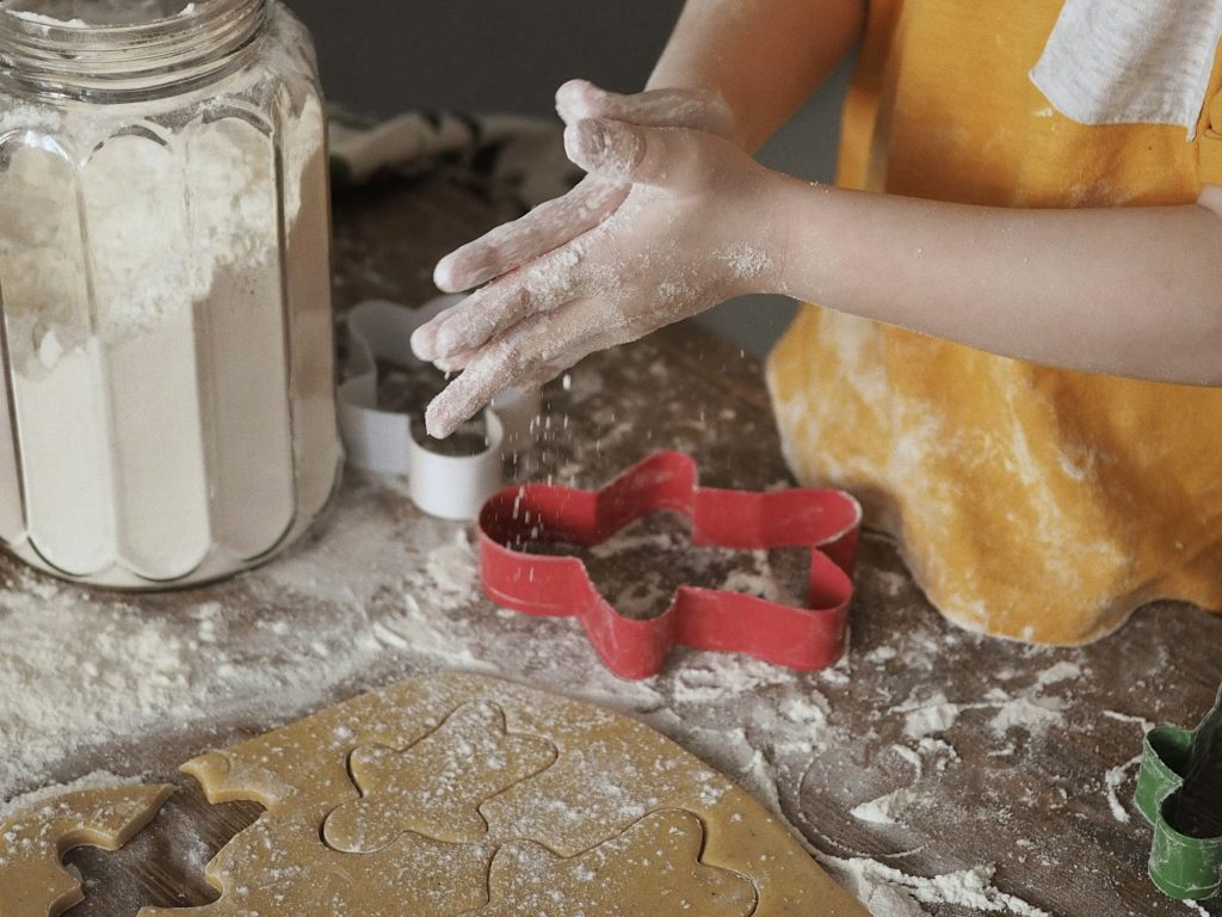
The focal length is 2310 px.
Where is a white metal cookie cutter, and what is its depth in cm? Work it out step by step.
Location: (395, 428)
Edge pixels: (349, 315), (486, 499)
Size in the image = √((486 − 349)² + (499 − 315)²) = 229 px
True size ≈ 8.0 cm
Depth = focal length × true size / size in the image = 2310 × 8.0 / 229 = 80.7 cm
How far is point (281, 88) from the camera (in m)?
0.70
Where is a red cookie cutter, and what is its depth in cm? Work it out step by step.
Location: (689, 603)
Edge pixels: (482, 545), (850, 584)
Size in the image = √((850 − 482)² + (584 − 545)²) = 370 px
True size ≈ 12.0 cm
Depth = focal length × true size / size in the image = 2310 × 12.0 / 370 = 74.9 cm
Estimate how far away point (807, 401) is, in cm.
82.0
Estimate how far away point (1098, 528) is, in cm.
74.0
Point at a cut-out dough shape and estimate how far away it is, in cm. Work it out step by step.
Location: (436, 781)
Edge pixels: (322, 835), (545, 740)
Size in the image = √((545 − 322)² + (835 − 740)²) = 242 px
True size ≈ 7.0 cm
Depth = focal length × true size / size in the image = 2310 × 7.0 / 242 = 66.8 cm
